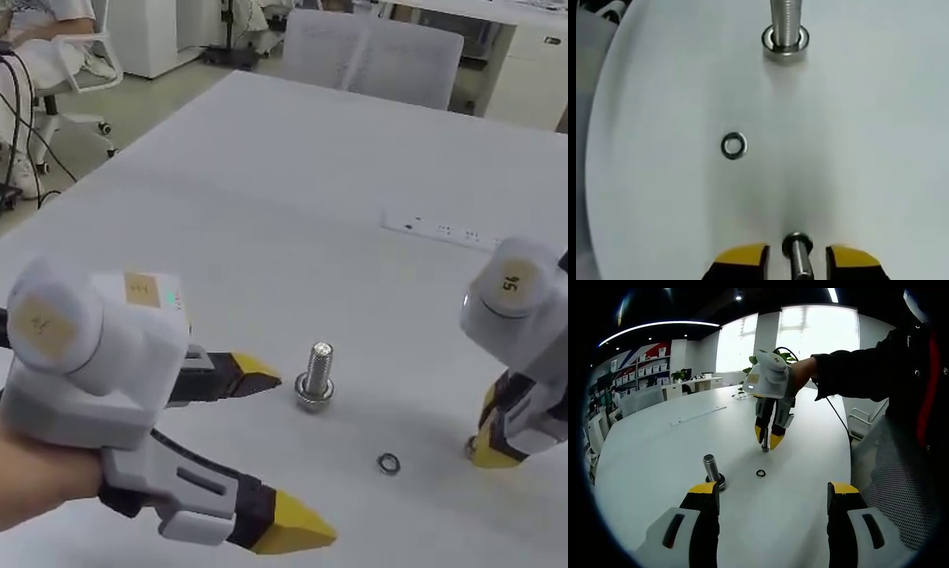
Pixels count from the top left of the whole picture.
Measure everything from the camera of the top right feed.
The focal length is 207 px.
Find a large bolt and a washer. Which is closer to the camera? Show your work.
Large bolt: pixel (786, 17), depth: about 10.7 cm
Washer: pixel (732, 146), depth: about 14.2 cm
Compare the depths: 10.7 < 14.2
Answer: large bolt
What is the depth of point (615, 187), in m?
0.137
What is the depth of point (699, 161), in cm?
14.1
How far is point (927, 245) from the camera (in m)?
0.130
